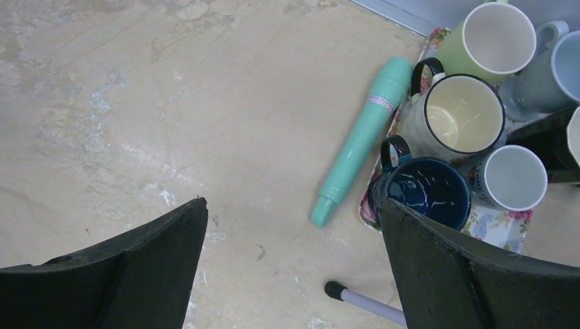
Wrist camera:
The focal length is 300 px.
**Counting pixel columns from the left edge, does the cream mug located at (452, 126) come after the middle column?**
yes

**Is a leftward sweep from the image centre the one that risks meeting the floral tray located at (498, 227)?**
no

